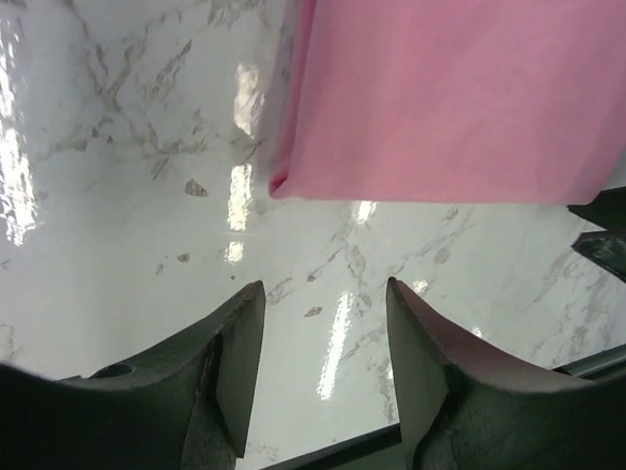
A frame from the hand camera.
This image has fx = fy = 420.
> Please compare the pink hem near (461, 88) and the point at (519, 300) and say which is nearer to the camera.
pink hem near (461, 88)
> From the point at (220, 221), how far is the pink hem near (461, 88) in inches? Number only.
5.3
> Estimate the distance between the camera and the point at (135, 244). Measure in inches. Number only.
7.1
